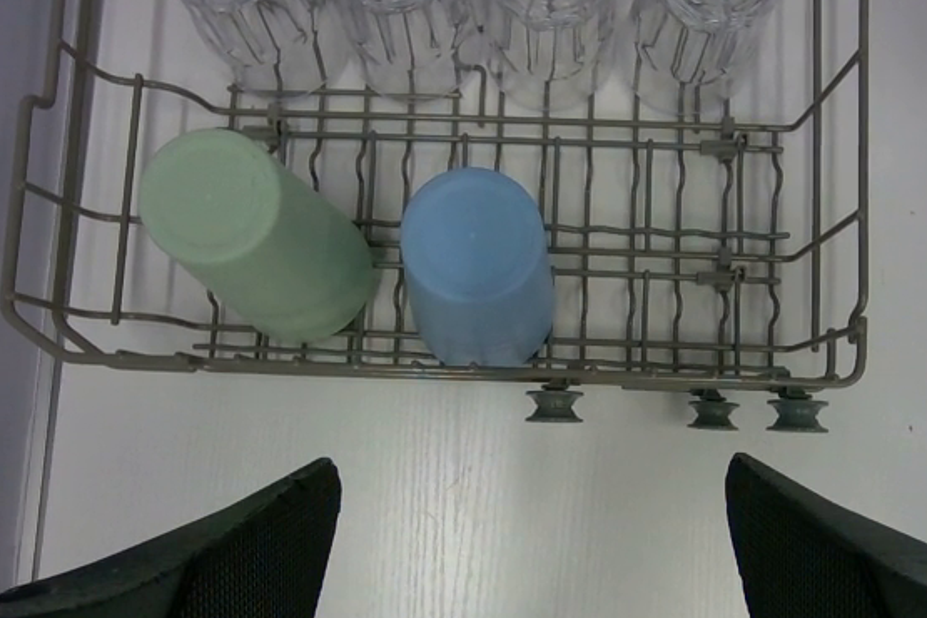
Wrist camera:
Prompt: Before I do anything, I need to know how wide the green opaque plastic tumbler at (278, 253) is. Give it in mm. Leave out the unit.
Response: 64

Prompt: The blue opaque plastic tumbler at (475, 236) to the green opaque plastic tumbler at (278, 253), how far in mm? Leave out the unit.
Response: 90

